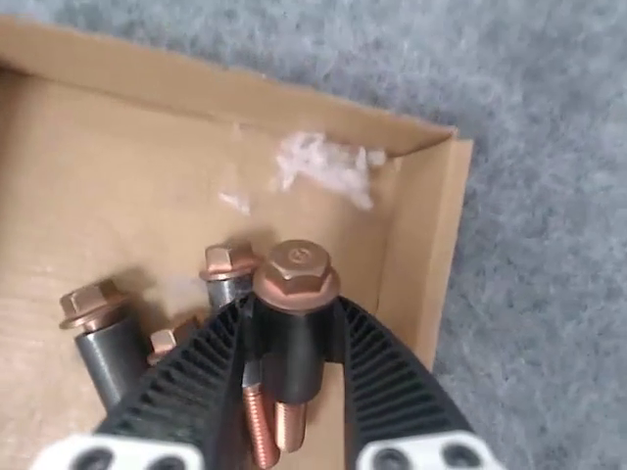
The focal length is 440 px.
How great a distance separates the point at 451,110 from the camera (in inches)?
7.06

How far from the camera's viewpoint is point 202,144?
0.17 metres

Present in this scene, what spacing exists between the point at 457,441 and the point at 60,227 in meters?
0.16

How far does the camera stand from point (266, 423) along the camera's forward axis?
0.15m

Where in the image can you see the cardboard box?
(415, 255)

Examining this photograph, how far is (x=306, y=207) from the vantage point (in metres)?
0.18

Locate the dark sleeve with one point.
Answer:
(291, 357)

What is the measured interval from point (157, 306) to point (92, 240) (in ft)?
0.12

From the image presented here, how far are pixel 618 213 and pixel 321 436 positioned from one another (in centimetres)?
15.3

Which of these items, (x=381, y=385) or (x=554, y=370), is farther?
(x=554, y=370)

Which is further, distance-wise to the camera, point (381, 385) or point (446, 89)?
point (446, 89)

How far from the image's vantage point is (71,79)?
0.17 metres

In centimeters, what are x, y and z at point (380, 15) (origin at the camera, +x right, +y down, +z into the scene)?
(2.9, -8.7, 17.9)

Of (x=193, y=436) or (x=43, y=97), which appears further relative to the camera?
(x=43, y=97)

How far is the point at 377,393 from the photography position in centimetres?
9.1

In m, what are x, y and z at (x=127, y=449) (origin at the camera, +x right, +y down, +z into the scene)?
(-0.030, 0.036, 0.073)

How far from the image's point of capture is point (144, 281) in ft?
0.57

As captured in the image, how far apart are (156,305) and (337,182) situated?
0.09m

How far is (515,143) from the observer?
180mm
